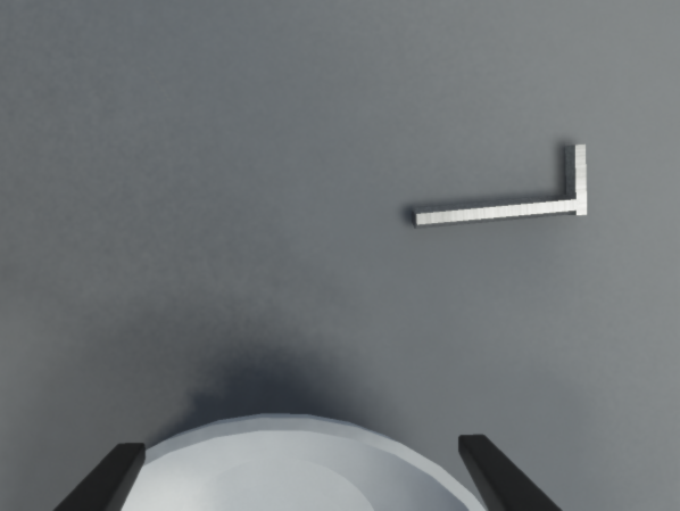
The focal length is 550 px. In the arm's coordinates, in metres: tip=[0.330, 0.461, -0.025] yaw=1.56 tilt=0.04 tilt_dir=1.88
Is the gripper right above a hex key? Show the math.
Hex key: pixel (515, 206)
Spot straight below the gripper: (301, 427)
Error right in the image ≈ 0.063 m
Error up in the image ≈ 0.049 m
Image right, in the arm's axes = (cos(yaw), sin(yaw)) = (cos(1.56), sin(1.56)) = (0.011, 1.000)
Image up, in the arm's axes = (-sin(yaw), cos(yaw)) = (-1.000, 0.011)
Move = error right * image right + error up * image up = 0.063 * (0.011, 1.000) + 0.049 * (-1.000, 0.011) = (-0.048, 0.064) m
Target = tip + move = (0.330, 0.461) + (-0.048, 0.064) = (0.282, 0.525) m
Distance to move = sqrt((-0.048)^2 + 0.064^2) = 0.080 m
Lined up (within 0.02 m)? 0.080 >= 0.02, so no
